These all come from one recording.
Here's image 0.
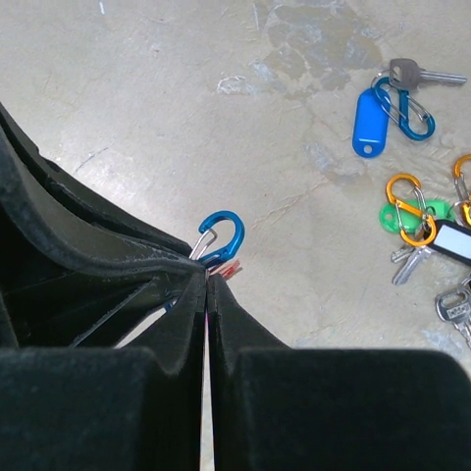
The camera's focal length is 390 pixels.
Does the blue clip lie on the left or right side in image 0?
right
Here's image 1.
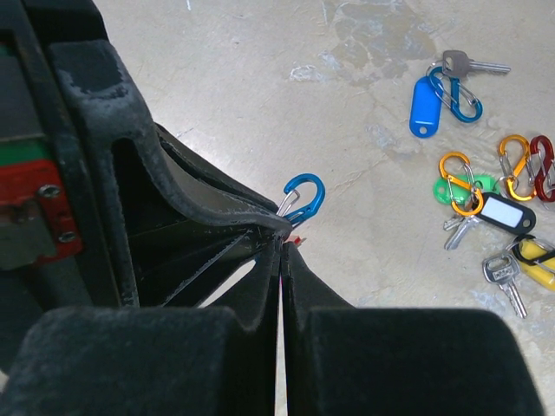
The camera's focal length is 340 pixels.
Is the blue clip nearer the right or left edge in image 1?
right
